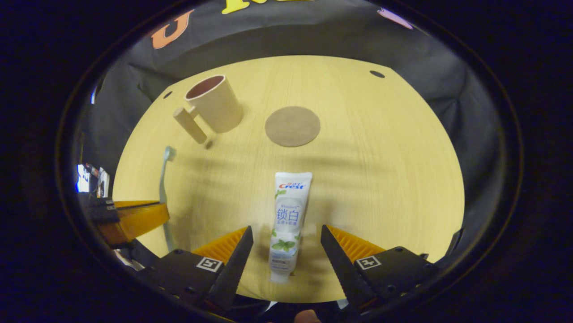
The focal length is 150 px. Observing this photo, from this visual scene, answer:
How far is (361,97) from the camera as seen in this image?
229mm

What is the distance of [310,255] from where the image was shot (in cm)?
13.2

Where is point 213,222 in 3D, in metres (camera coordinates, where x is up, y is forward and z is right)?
(-0.088, 0.161, -0.099)

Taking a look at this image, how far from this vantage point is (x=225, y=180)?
0.186 meters

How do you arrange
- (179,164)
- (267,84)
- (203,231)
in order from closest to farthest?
(203,231)
(179,164)
(267,84)

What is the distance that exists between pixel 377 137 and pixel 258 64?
408mm

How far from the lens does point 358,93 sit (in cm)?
23.5

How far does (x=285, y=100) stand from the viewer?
0.789 feet

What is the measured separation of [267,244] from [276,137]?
0.164 meters

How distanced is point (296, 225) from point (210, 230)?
0.405 ft

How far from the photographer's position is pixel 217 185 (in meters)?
0.184

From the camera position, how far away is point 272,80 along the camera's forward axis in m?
0.280

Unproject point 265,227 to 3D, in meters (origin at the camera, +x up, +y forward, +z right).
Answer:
(-0.083, 0.154, -0.026)

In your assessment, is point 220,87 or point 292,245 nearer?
point 292,245

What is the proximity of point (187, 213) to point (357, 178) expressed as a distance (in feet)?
0.823

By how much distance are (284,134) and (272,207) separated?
11.5 centimetres

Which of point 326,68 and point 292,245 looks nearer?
point 292,245

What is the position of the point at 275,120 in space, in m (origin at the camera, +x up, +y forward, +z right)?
(0.081, 0.220, -0.019)

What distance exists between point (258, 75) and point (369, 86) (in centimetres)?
27.5

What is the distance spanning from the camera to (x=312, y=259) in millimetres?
129

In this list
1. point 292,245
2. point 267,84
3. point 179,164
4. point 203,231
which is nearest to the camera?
point 292,245

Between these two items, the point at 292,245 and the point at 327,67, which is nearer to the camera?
the point at 292,245

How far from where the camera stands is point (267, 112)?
23.2 centimetres
